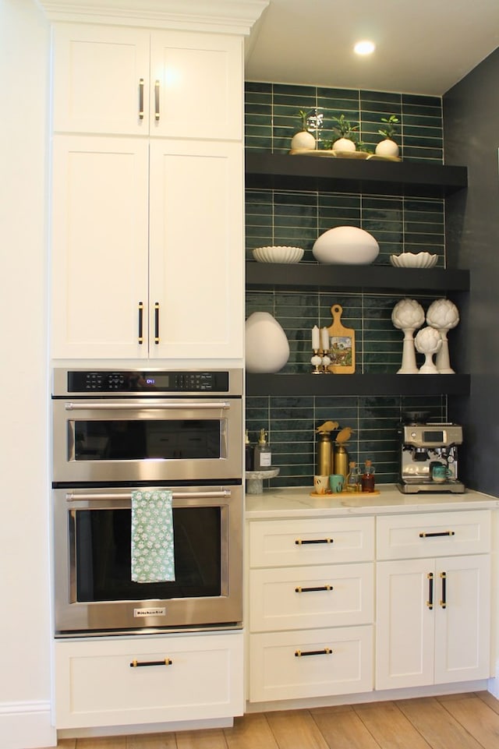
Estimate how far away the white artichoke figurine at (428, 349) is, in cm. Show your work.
Endpoints: (428, 326), (428, 374)
Physical size ≈ 22.3 cm
Apparent size = 374 - 326 = 48 px
Focal length ≈ 660 px
Distance = focal length * physical size / apparent size = 660 * 22.3 / 48 = 306.6 cm
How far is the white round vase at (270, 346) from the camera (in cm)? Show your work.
Endpoints: (267, 312), (267, 373)
Physical size ≈ 26.6 cm
Apparent size = 373 - 312 = 61 px
Distance = focal length * physical size / apparent size = 660 * 26.6 / 61 = 287.8 cm
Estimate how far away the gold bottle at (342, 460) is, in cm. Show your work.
Endpoints: (344, 445), (344, 478)
Physical size ≈ 15.3 cm
Apparent size = 478 - 445 = 33 px
Distance = focal length * physical size / apparent size = 660 * 15.3 / 33 = 306.0 cm
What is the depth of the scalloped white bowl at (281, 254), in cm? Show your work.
Endpoints: (252, 253), (303, 256)
Physical size ≈ 22.8 cm
Apparent size = sqrt((303 - 252)^2 + (256 - 253)^2) = 51 px
Distance = focal length * physical size / apparent size = 660 * 22.8 / 51 = 295.1 cm
